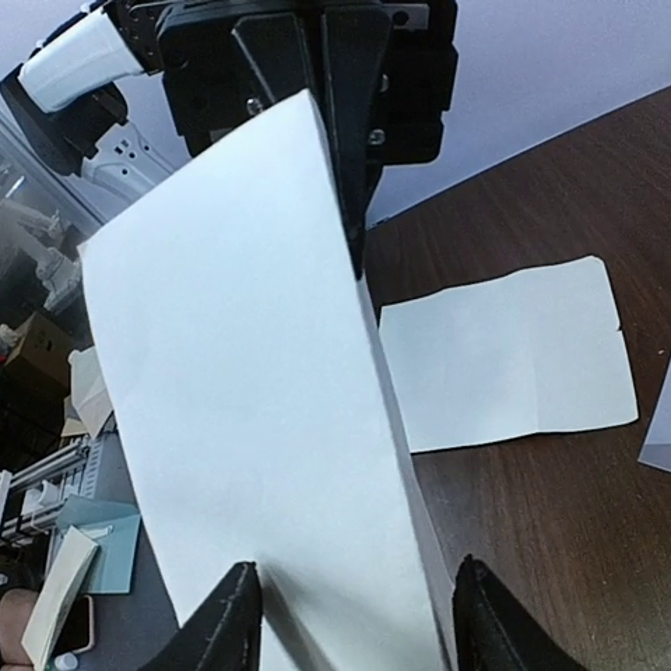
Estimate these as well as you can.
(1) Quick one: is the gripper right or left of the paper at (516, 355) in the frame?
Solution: left
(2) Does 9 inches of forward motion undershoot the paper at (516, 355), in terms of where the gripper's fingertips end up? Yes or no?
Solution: yes
